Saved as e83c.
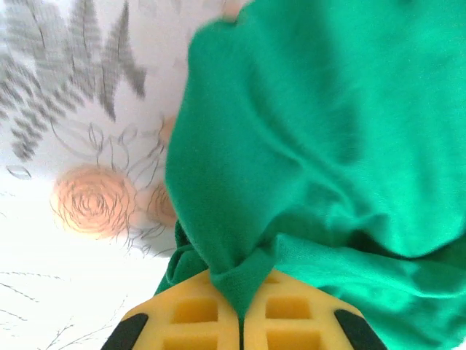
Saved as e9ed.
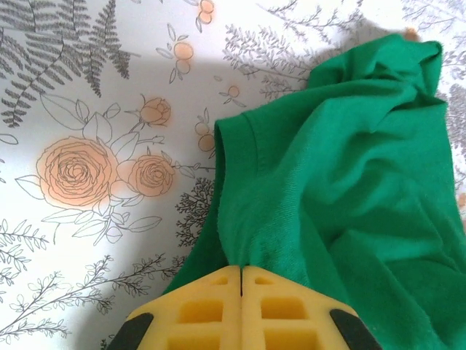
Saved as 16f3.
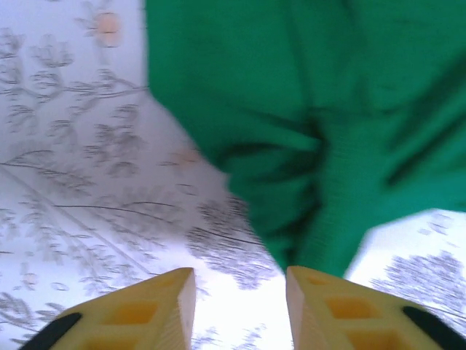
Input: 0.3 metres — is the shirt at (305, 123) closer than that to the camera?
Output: Yes.
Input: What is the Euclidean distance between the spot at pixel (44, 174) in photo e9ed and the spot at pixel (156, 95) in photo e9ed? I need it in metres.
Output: Roughly 0.08 metres.
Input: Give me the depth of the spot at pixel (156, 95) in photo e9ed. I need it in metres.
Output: 0.18 metres.
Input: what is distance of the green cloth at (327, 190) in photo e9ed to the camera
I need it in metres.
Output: 0.18 metres, roughly.
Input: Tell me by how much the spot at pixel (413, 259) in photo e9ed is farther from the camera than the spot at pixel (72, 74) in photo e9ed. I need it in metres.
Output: Close to 0.05 metres.
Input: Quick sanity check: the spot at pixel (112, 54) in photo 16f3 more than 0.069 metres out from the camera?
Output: Yes.
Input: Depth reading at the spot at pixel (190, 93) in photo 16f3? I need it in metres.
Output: I'd estimate 0.14 metres.
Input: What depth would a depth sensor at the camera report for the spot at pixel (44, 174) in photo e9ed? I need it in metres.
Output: Somewhere near 0.15 metres.
